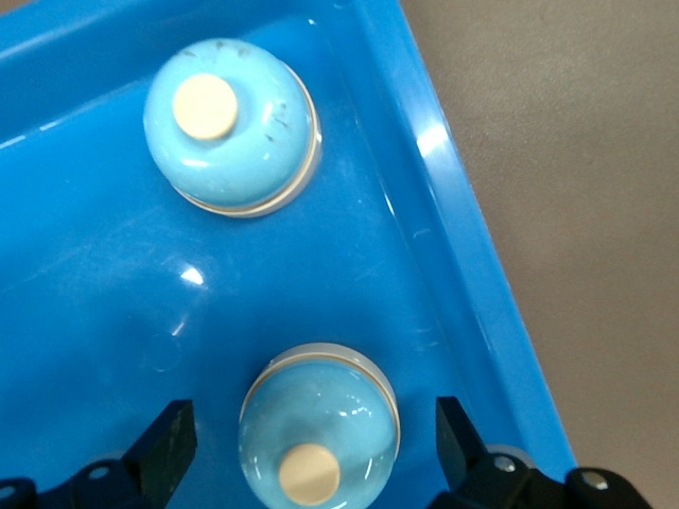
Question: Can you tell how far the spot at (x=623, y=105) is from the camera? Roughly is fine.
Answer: 16 centimeters.

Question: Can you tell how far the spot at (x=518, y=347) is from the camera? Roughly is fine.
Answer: 14 centimeters.

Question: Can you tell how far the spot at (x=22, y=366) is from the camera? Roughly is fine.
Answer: 18 centimeters.

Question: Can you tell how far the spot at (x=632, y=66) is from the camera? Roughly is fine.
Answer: 16 centimeters.

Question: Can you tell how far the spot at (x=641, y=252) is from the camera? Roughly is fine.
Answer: 17 centimeters.

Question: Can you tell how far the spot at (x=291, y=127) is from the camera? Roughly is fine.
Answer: 14 centimeters.

